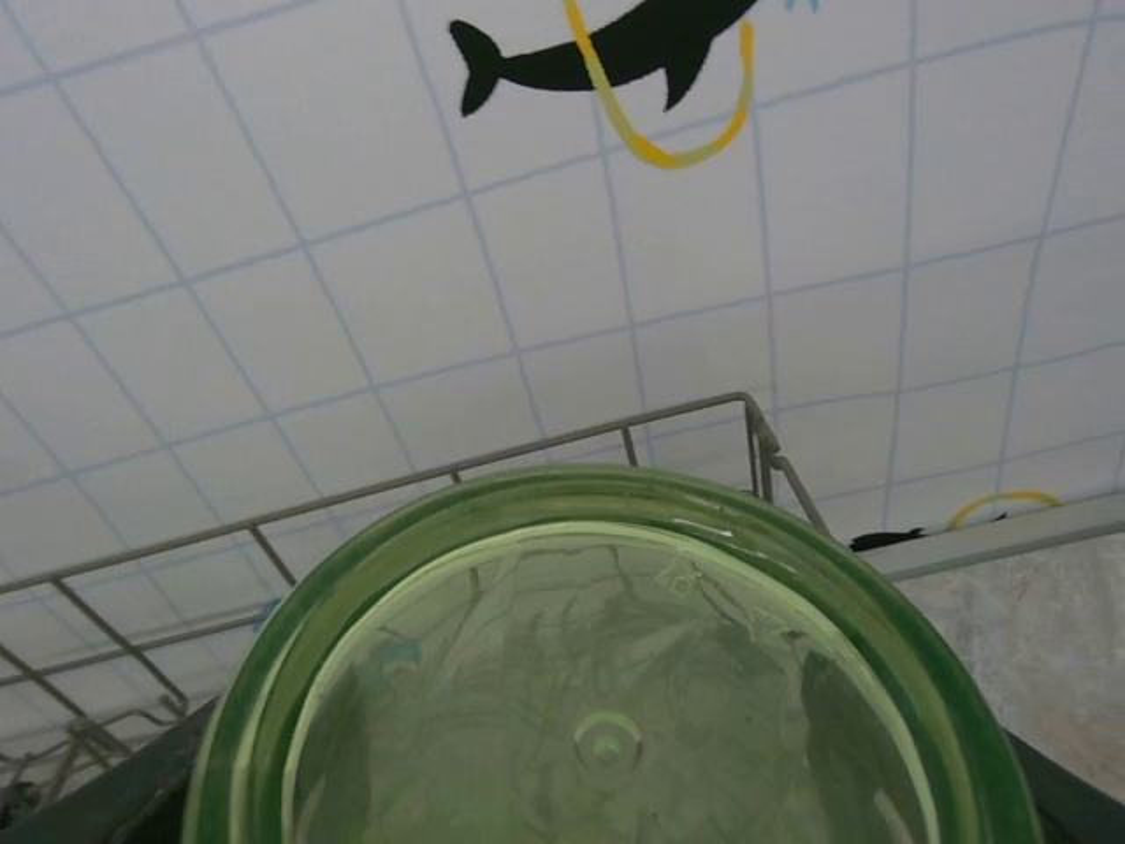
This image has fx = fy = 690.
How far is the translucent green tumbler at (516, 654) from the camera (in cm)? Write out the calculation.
Actual size: about 7.8 cm
Endpoints: (248, 654), (953, 654)
Apparent size = 953 - 248 = 705 px
Depth = focal length * actual size / apparent size = 690 * 7.8 / 705 = 7.6 cm
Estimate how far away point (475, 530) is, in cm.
9.5
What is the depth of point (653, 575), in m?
0.096
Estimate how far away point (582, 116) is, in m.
0.299
